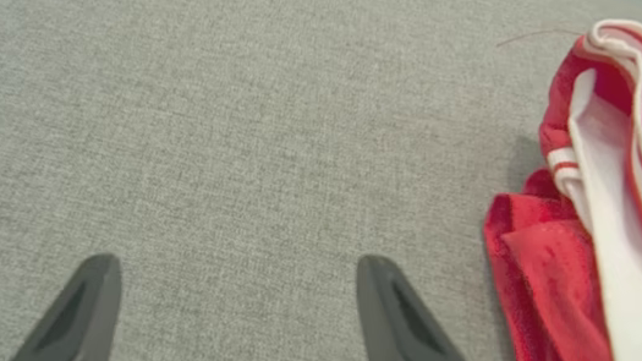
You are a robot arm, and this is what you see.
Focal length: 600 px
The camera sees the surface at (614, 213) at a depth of 18 centimetres.
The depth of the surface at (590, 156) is 20 centimetres.
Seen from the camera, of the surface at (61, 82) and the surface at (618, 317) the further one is the surface at (61, 82).
